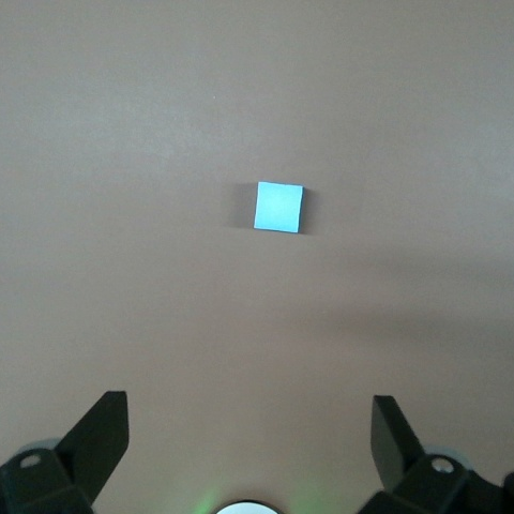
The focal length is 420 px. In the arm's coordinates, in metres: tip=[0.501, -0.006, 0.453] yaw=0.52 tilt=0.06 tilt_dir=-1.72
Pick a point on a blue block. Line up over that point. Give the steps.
Blue block: at (281, 207)
Spot straight below the gripper: (281, 262)
Error right in the image ≈ 0.002 m
Error up in the image ≈ 0.080 m
Image right, in the arm's axes = (cos(yaw), sin(yaw)) = (cos(0.52), sin(0.52)) = (0.868, 0.497)
Image up, in the arm's axes = (-sin(yaw), cos(yaw)) = (-0.497, 0.868)
Move = error right × image right + error up × image up = 0.002 × (0.868, 0.497) + 0.080 × (-0.497, 0.868) = (-0.038, 0.070) m
New position = tip + move = (0.501, -0.006) + (-0.038, 0.070) = (0.463, 0.064) m
Distance to move = √((-0.038)² + 0.070²) = 0.080 m
Lined up before the move (within 0.02 m)? 0.080 ≥ 0.02, so no
